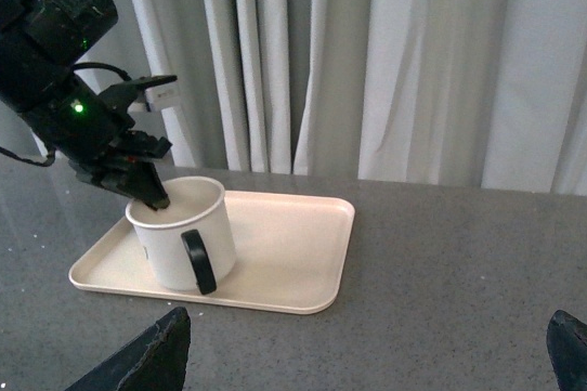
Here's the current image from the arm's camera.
Does the TCP fall short of the mug after 0.63 m along its heading?

No.

Give me the side offset to the mug, measured from the fingertips. In m, please. A rough figure will do. Tell me briefly.

Measured left/right from the fingertips, the mug sits 0.15 m left.

